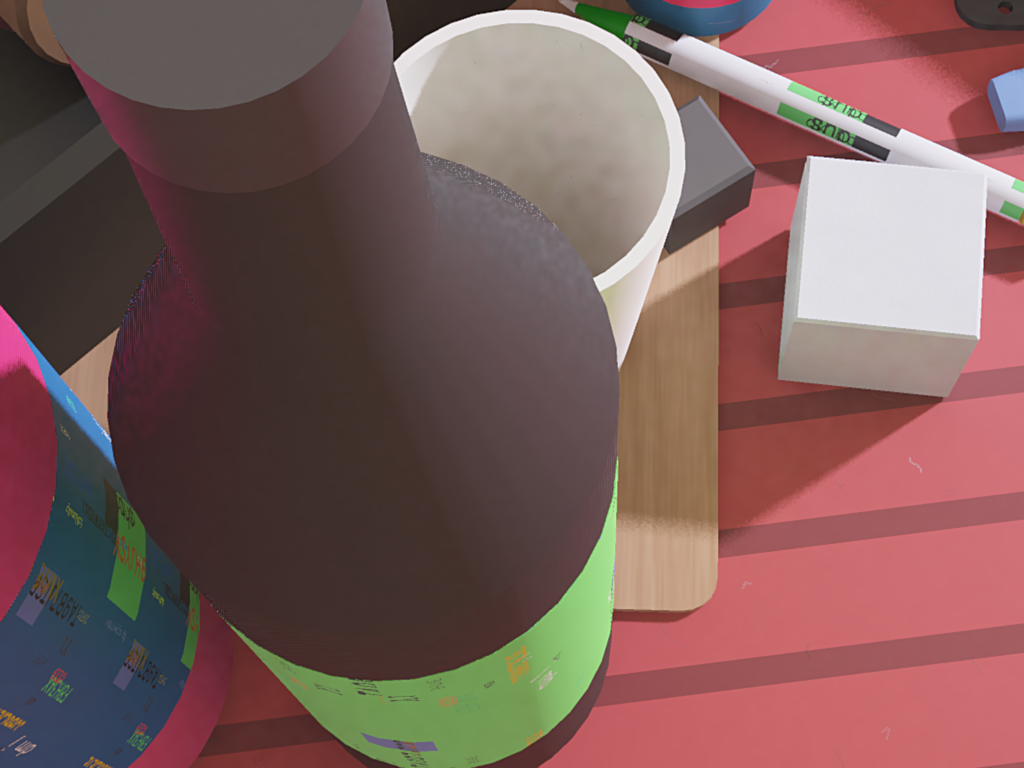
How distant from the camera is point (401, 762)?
1.285ft

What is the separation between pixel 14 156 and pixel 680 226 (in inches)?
7.08

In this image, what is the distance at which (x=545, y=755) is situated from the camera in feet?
1.41

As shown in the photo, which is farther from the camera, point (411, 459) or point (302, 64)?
point (411, 459)

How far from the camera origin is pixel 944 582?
45.1 centimetres

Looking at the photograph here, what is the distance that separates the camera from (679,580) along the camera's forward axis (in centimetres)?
45.1

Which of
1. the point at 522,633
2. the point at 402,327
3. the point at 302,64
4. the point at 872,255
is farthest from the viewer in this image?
the point at 872,255

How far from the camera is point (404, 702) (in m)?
0.32

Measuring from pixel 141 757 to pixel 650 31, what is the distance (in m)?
0.23

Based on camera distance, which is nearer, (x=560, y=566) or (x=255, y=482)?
(x=255, y=482)

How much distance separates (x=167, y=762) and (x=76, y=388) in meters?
0.10

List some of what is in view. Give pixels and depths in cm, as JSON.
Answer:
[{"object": "bottle", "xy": [357, 383], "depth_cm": 22.4}]

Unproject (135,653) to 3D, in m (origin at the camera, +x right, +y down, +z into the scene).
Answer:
(-0.074, 0.053, 0.366)

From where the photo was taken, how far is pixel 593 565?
0.31 metres

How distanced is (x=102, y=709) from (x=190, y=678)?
0.05 meters

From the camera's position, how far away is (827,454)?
46.3cm

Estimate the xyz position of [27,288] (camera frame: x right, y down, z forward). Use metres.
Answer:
(-0.113, -0.022, 0.432)

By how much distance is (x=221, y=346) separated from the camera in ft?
0.73
